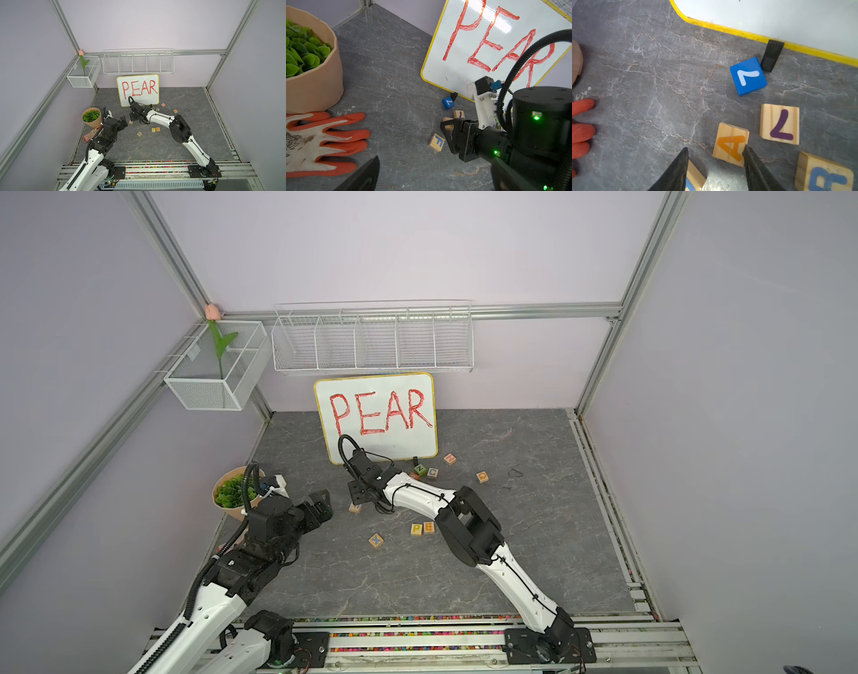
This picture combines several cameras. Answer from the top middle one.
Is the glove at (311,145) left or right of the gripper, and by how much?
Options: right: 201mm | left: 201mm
left: 201mm

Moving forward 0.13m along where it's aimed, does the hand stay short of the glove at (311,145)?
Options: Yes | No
No

